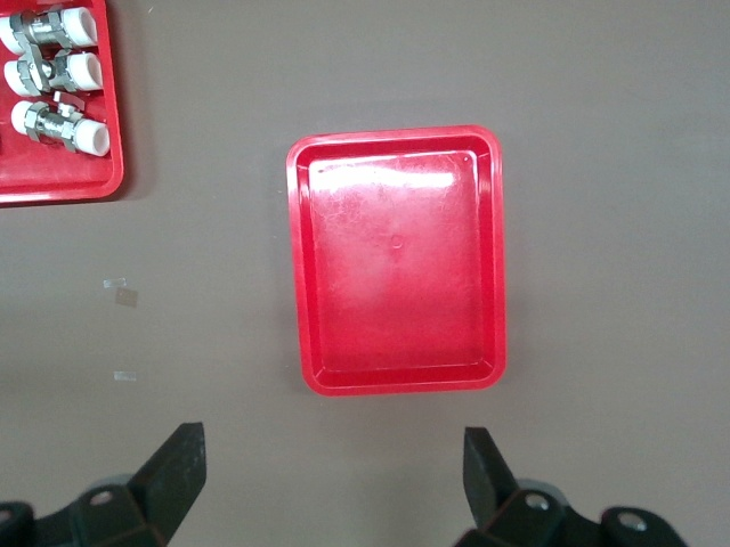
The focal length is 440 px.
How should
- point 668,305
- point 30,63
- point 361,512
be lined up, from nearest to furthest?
point 30,63
point 668,305
point 361,512

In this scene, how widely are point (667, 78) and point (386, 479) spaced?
0.642 metres

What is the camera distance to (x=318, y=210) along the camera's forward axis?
0.576m

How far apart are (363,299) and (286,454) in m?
0.248

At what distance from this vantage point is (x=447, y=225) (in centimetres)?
57.3

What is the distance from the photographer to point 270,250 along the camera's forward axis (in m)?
0.586

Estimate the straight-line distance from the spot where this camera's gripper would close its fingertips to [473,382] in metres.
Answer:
0.433

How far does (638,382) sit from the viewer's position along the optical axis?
59.2 cm

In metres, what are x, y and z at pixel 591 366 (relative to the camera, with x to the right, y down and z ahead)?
(0.302, 0.123, 0.592)

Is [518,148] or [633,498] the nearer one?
[518,148]

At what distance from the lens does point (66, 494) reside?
0.636 m

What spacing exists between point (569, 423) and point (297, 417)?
376 millimetres

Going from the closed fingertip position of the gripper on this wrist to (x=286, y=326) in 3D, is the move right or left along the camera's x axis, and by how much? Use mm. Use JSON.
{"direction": "left", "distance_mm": 99}

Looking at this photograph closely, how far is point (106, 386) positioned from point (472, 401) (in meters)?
0.511

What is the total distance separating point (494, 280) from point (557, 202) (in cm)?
13.2

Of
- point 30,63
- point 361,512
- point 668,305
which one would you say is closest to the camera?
point 30,63

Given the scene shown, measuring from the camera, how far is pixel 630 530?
9.3 cm

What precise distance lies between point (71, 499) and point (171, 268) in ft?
1.242

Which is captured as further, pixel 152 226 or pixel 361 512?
pixel 361 512

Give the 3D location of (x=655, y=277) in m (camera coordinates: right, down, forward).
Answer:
(0.378, 0.003, 0.575)

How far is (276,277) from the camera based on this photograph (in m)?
0.590

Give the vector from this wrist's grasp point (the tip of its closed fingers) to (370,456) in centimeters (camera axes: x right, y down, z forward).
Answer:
(1.4, 19.4, 45.3)

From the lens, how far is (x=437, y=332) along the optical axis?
23.22 inches

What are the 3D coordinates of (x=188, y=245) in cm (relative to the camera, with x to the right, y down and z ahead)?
(-23.9, -4.0, 58.8)

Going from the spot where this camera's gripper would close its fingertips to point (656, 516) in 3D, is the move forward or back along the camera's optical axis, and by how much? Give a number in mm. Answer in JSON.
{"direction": "back", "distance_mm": 67}

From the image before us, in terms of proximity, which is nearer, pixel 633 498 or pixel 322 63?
pixel 322 63

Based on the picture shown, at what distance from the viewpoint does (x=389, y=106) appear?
559 millimetres
